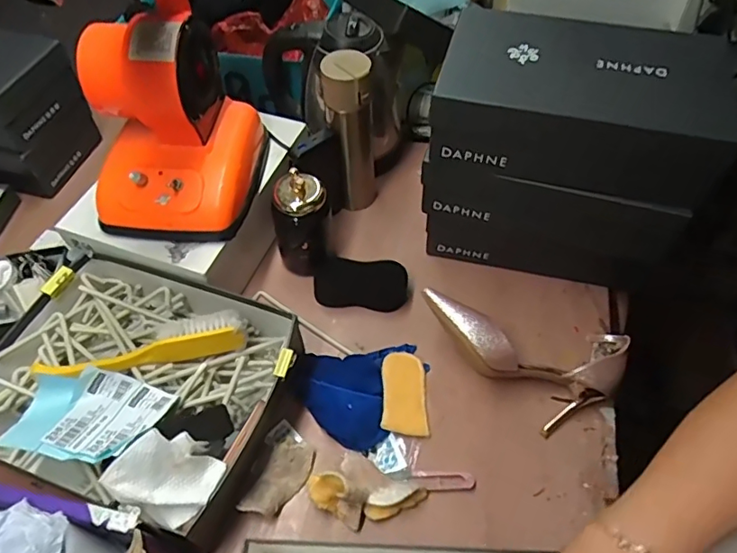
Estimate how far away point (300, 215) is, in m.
0.696
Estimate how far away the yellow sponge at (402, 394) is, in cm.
66.7
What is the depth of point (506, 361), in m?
0.602
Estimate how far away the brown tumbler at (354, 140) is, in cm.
78.2
